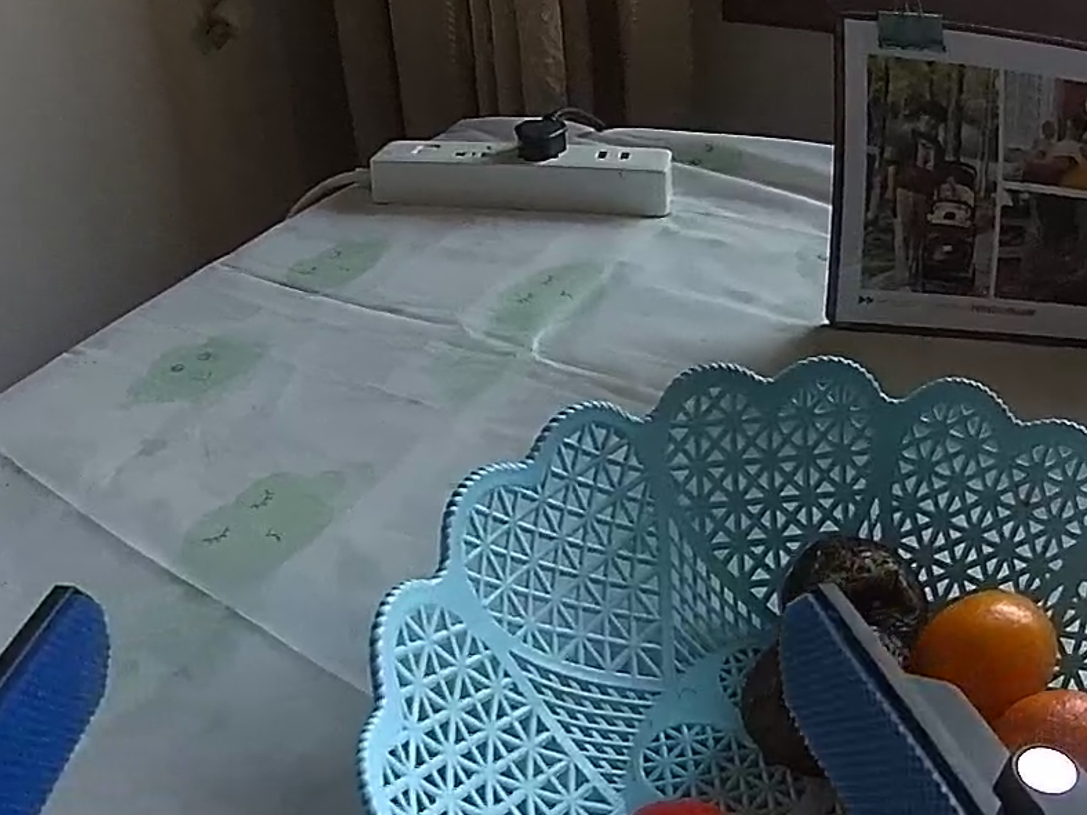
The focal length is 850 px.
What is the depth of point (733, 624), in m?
0.226
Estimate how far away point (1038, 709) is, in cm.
14.5
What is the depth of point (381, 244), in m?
0.479
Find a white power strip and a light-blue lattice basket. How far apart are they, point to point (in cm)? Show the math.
White power strip: at (433, 174), depth ~ 52.0 cm
Light-blue lattice basket: at (556, 684), depth ~ 20.2 cm
Offset across the image ~ 20.0 cm
Depth offset = 52.0 - 20.2 = 31.8 cm
Straight-line distance = sqrt(offset across the image**2 + depth offset**2) = sqrt(20.0**2 + 31.8**2) = 37.6 cm
